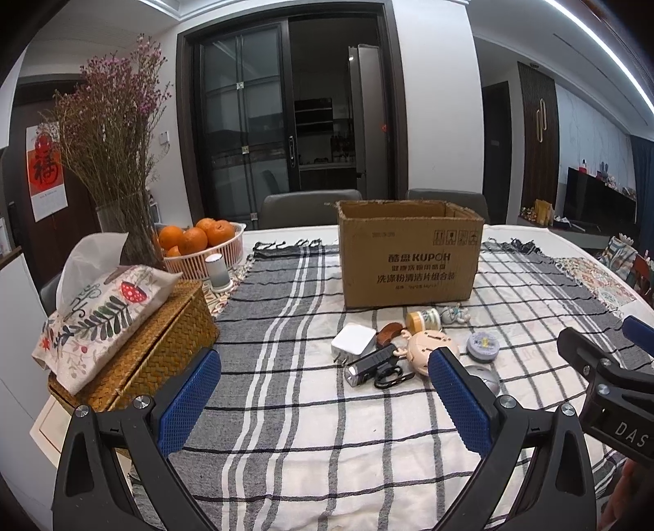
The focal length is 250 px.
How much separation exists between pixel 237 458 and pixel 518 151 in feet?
11.205

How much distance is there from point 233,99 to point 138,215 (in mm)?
1537

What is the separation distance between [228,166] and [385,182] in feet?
3.826

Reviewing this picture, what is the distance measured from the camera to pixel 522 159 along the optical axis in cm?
196.9

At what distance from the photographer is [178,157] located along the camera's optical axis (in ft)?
4.756

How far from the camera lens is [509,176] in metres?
2.302

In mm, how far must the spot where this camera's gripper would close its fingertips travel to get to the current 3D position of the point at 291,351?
225

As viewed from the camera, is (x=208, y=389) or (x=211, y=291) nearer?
(x=208, y=389)

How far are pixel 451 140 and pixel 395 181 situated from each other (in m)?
0.513

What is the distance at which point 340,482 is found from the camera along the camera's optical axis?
0.173 m

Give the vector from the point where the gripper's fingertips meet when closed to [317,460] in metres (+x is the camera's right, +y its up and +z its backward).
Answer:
(-0.006, -0.142, -0.066)

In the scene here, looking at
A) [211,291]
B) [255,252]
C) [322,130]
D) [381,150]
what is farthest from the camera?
[322,130]

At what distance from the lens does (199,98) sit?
51.99 inches

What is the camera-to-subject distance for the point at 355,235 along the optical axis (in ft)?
1.149

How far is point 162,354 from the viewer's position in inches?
9.14

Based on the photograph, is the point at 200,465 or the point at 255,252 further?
the point at 255,252

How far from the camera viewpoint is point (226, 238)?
550 mm

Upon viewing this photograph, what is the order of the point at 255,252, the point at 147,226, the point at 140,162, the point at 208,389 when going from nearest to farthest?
the point at 208,389 < the point at 140,162 < the point at 147,226 < the point at 255,252

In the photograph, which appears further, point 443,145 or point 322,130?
point 322,130

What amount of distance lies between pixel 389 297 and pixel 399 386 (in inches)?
6.35

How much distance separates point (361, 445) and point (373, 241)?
26.6 centimetres

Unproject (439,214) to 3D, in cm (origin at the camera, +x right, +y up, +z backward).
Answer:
(23.8, 13.1, -46.9)

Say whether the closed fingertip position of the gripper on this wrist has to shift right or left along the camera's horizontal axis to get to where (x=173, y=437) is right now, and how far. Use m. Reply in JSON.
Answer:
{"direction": "left", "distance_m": 0.051}

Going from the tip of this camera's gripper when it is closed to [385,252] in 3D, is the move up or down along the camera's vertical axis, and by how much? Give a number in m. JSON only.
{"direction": "up", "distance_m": 0.072}

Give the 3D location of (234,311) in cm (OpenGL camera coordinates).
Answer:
(-16.2, -6.1, -42.9)

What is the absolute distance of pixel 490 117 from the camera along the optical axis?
233.5 cm

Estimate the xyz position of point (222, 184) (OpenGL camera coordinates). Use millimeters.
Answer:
(-760, 699, -1674)
